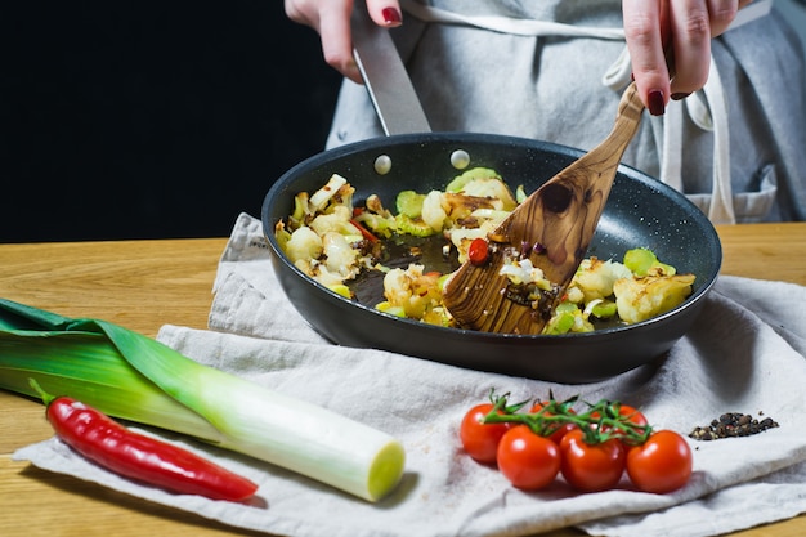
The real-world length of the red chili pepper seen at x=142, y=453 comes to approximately 4.3 inches.
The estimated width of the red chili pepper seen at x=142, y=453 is 0.8 inches.
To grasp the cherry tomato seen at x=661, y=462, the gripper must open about 1.3 inches.
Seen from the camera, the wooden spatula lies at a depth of 37.6 inches.
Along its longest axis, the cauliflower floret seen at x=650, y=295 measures 1.9 inches.
